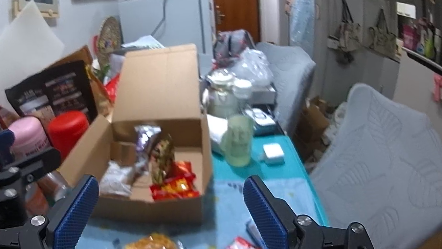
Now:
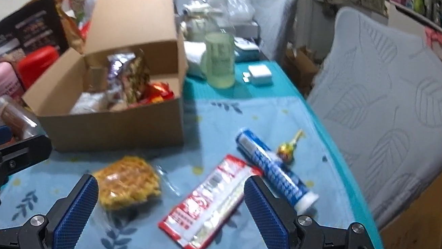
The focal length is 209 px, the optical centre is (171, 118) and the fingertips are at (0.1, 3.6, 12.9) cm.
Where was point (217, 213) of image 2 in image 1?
out of view
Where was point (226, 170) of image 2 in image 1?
out of view
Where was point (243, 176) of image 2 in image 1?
out of view
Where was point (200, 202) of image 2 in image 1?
out of view
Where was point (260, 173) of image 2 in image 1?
out of view
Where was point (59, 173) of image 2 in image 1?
[92, 238]
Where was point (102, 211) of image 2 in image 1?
out of view
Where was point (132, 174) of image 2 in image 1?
out of view
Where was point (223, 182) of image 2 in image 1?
out of view
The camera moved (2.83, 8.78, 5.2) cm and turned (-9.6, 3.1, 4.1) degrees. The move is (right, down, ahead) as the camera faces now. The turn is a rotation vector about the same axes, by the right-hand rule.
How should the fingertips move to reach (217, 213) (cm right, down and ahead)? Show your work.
In image 1: out of view, so can't triangulate
Depth ≈ 21.3 cm
Right of the camera ≈ 5.2 cm
Down from the camera ≈ 10.6 cm
Offset = (right, down, depth) - fingertips = (5.2, 10.6, 21.3) - (0.1, 3.6, 12.9) = (5.1, 7.0, 8.4) cm
Would the fingertips close on that exact spot? no
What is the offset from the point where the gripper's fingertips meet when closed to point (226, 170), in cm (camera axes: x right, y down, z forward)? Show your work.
In image 1: out of view, so can't triangulate
Depth ≈ 25.8 cm
Right of the camera ≈ 7.2 cm
Down from the camera ≈ 6.8 cm
Offset = (right, down, depth) - fingertips = (7.2, 6.8, 25.8) - (0.1, 3.6, 12.9) = (7.1, 3.2, 12.9) cm
Would the fingertips close on that exact spot? no
